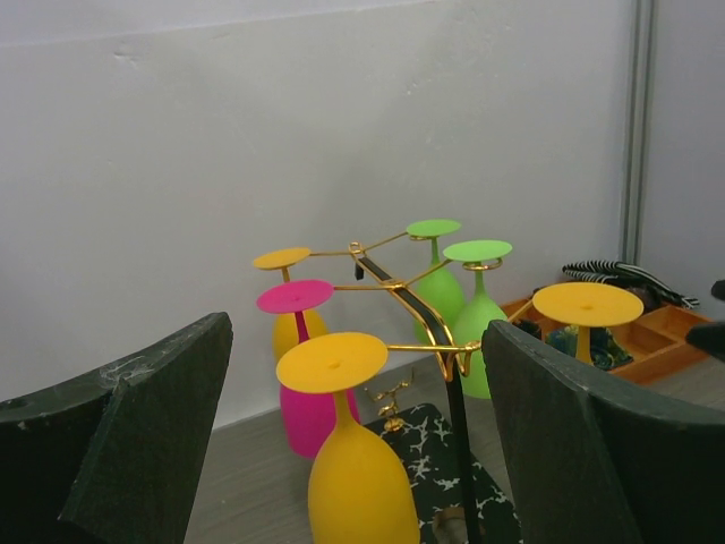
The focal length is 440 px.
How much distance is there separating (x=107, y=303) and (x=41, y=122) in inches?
9.83

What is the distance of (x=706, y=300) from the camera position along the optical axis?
81.1 cm

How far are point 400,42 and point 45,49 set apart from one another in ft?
1.533

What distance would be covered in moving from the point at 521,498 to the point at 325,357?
201 mm

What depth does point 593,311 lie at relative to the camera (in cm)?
32.1

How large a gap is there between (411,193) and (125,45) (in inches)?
17.88

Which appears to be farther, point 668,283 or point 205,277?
point 668,283

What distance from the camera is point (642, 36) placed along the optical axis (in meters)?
0.774

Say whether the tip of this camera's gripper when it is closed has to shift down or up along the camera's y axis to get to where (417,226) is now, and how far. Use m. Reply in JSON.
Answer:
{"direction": "up", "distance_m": 0.084}

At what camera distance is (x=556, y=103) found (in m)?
0.783

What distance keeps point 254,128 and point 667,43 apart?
713 millimetres

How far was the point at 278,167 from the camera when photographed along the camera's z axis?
66.2 cm

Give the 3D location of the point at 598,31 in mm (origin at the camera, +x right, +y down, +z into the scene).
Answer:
(412, -425, 767)

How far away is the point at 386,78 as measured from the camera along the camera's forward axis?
675 mm

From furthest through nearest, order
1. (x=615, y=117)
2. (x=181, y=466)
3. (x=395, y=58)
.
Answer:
(x=615, y=117) > (x=395, y=58) > (x=181, y=466)

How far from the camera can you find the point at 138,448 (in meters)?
0.088

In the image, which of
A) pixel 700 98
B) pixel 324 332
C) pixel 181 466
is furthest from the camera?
pixel 700 98

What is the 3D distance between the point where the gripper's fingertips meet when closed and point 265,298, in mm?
303

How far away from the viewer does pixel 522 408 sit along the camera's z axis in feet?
0.370

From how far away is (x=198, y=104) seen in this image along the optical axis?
0.603 m

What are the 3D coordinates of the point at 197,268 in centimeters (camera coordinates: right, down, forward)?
(-25.0, -0.9, 66.6)

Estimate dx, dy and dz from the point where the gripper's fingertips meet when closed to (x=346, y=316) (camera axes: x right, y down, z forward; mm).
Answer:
(-28, 57, 622)

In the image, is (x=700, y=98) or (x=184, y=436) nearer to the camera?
(x=184, y=436)

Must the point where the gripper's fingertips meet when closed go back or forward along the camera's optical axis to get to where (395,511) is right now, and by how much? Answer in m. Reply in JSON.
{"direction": "forward", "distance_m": 0.157}

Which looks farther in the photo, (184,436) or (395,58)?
(395,58)

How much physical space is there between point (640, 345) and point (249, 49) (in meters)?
0.751

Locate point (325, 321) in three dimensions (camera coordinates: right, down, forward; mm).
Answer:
(-65, 81, 761)
